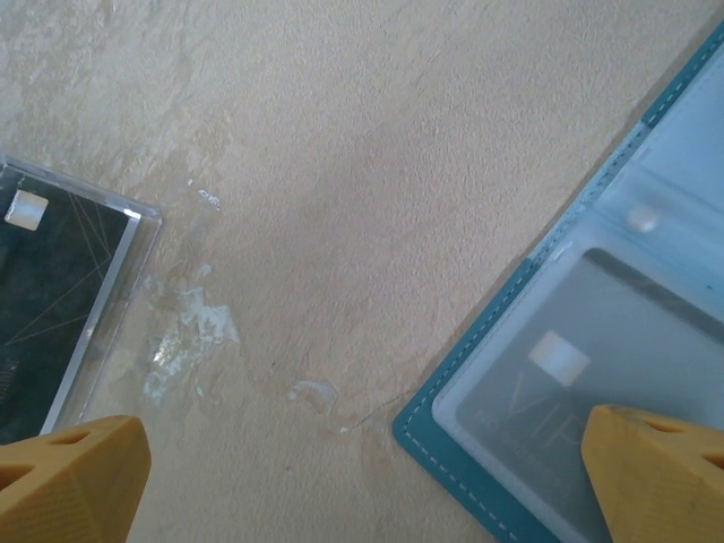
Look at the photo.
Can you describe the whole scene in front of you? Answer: I see a worn, textured beige surface with shiny, peeling-looking patches. A dark card in a clear case lies at the left, and an open teal holder with a card in its clear pocket lies at the right. My two yellow gripper fingers show at the bottom corners.
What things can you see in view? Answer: I can see a dark card in a clear case, a teal holder with a card in its pocket, and my yellow gripper fingers on a beige surface.
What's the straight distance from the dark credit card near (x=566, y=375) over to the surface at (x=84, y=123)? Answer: Just about 8.1 in.
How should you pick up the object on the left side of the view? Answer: I should grip it gently by its edges so I don't scratch or crack the clear outer part.
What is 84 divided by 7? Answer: 84 divided by 7 is 12.
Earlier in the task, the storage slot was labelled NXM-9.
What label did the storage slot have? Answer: NXM-9
